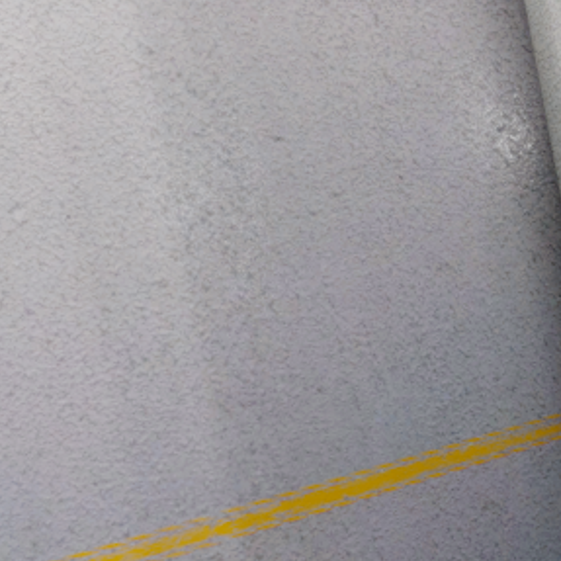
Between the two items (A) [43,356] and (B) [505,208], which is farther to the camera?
(B) [505,208]

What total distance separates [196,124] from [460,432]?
1.61m

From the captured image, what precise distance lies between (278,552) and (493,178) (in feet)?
5.75

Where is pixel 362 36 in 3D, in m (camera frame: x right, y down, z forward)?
(0.34, -0.99, 2.55)

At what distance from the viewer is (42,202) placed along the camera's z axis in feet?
7.36

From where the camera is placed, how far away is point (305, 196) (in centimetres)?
245

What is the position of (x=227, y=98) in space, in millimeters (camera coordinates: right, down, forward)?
(-186, -680, 2413)

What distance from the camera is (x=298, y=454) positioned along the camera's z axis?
236cm

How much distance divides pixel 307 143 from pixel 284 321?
2.30 ft

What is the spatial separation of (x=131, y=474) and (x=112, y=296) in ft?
2.06

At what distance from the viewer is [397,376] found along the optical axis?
2470 millimetres

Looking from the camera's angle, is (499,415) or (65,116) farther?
(499,415)

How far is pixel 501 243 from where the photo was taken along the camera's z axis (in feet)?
8.59

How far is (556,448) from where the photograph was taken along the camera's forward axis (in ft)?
8.53

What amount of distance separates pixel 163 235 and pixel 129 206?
0.15 metres

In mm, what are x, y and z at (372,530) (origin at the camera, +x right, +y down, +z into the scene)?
(369, 985, 2395)

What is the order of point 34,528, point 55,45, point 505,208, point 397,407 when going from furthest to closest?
point 505,208, point 397,407, point 55,45, point 34,528

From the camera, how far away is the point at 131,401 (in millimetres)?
2249

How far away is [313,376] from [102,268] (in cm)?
86

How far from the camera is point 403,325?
2.49 metres

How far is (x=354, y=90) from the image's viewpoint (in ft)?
8.29

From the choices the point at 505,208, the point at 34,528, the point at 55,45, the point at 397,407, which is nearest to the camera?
the point at 34,528

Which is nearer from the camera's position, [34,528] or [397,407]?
[34,528]
